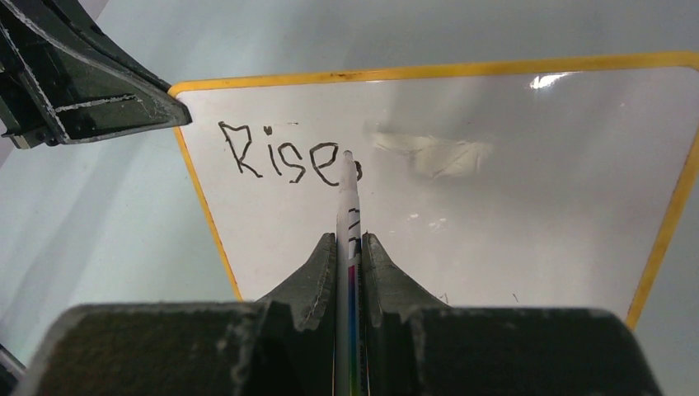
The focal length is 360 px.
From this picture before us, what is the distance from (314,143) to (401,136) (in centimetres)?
5.5

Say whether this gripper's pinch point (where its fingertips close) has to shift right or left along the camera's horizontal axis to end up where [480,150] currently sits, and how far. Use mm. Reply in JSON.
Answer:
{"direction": "right", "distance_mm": 69}

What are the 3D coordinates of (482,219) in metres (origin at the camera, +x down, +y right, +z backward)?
(0.011, 0.077, -0.209)

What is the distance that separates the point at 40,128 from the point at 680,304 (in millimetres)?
455

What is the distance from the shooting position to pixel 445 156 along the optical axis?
19.6 centimetres

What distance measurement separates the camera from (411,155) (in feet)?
0.663

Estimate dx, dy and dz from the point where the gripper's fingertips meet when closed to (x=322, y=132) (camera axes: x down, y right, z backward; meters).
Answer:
(-0.057, -0.017, -0.063)

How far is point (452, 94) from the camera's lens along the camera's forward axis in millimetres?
178

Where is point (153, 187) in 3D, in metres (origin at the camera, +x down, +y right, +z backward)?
(-0.015, -0.249, -0.442)

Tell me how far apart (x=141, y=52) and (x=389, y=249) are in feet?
1.712

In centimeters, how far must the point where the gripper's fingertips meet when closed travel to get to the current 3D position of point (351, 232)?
1.5

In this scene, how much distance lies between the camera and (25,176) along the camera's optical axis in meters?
0.524

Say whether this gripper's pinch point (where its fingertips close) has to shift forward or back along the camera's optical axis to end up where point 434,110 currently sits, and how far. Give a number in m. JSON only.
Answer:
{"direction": "forward", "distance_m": 0.036}

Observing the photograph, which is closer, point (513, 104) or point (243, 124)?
point (513, 104)

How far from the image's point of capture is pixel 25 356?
42.1 cm

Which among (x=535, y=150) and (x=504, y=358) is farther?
(x=535, y=150)

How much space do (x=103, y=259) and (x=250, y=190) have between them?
30.3 centimetres

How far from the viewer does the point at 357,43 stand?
1.377 ft

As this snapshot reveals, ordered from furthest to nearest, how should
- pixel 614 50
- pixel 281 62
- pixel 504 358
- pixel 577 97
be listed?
pixel 281 62 > pixel 614 50 > pixel 577 97 > pixel 504 358

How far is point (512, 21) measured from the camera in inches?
14.47

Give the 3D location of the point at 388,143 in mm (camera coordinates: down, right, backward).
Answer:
(-32, 21, -203)

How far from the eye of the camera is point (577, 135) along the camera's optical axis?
0.558ft

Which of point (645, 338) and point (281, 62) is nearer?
point (645, 338)

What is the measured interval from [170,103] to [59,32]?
68 millimetres

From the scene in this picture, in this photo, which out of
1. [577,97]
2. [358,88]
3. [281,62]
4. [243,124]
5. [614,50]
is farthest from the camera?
[281,62]

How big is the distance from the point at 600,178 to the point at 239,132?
0.682ft

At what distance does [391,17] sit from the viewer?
1.366 ft
